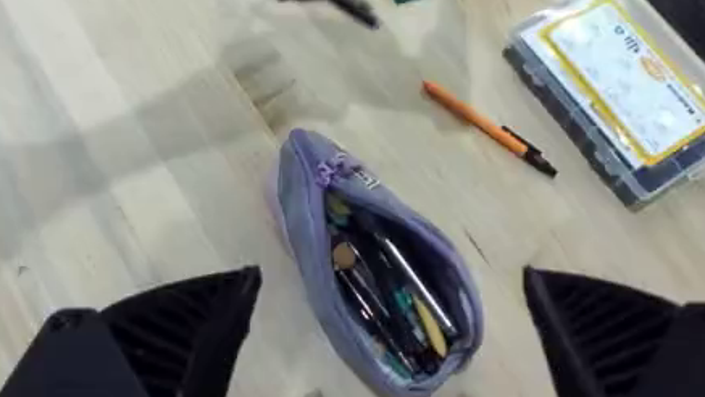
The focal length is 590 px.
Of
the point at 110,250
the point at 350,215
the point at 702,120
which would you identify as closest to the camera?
the point at 350,215

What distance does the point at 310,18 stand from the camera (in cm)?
57.0

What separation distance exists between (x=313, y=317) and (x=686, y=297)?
0.314 metres

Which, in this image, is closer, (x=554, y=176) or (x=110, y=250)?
(x=110, y=250)

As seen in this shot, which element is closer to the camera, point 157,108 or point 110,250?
point 110,250

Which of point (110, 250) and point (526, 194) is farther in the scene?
point (526, 194)

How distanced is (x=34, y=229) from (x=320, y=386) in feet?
0.840

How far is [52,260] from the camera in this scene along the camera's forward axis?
0.469 meters

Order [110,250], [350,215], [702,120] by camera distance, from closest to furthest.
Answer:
[350,215], [110,250], [702,120]

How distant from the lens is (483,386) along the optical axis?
44.5 centimetres

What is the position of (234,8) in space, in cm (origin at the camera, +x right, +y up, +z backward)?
(-10.9, 17.8, -57.0)

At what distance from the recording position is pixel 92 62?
539mm

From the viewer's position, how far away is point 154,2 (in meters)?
0.567

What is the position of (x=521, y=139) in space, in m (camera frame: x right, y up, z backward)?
(0.152, 0.053, -0.522)

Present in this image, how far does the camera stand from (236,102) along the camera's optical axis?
20.89 inches

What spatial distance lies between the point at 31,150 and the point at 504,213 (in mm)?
398

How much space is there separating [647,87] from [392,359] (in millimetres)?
332

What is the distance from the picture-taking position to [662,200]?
516mm

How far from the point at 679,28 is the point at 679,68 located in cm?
136.5

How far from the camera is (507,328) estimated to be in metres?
0.464

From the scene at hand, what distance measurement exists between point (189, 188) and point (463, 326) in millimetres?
253

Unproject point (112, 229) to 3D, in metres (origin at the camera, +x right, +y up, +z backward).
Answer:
(-0.191, -0.026, -0.481)

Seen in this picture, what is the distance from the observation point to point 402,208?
0.409 meters
